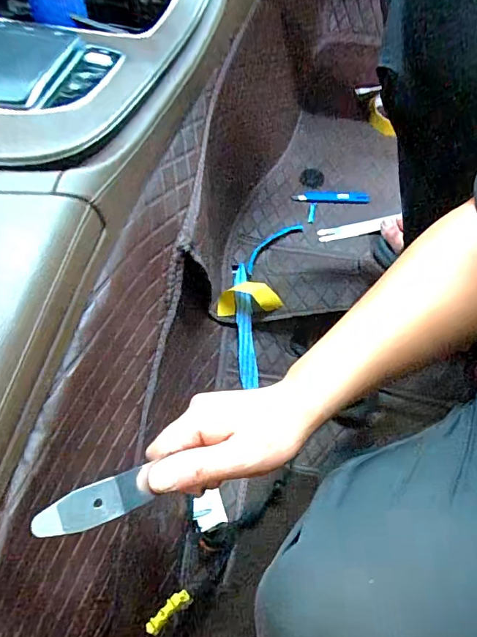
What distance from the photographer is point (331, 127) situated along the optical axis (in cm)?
80.2

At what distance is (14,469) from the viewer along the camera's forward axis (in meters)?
0.265

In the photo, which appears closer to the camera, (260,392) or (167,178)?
(260,392)

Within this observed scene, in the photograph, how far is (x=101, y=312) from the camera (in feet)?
1.134

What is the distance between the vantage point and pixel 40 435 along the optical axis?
0.924ft

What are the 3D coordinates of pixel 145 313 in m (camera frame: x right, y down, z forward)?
(-0.094, -0.005, 0.433)

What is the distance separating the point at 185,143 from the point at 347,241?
1.180 ft

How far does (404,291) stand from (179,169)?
0.267m

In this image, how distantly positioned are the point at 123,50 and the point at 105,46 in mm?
16

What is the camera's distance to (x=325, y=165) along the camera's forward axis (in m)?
0.787

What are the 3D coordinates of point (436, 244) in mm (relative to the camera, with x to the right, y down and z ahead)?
(169, -63, 347)

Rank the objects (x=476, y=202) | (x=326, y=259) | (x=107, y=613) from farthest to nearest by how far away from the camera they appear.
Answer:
1. (x=326, y=259)
2. (x=107, y=613)
3. (x=476, y=202)

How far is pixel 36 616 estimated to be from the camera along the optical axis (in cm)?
47.2

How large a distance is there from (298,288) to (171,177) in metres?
0.272

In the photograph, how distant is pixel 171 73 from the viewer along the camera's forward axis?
1.291 ft

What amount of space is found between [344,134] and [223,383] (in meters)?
0.531

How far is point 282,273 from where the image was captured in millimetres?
659

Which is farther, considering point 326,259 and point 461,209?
point 326,259

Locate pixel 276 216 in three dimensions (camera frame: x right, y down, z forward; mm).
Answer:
(68, -176, 721)

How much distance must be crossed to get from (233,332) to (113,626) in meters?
0.403

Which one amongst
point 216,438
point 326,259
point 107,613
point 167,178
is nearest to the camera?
point 216,438

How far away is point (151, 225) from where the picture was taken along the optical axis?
16.42 inches

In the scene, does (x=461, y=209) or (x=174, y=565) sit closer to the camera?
(x=461, y=209)
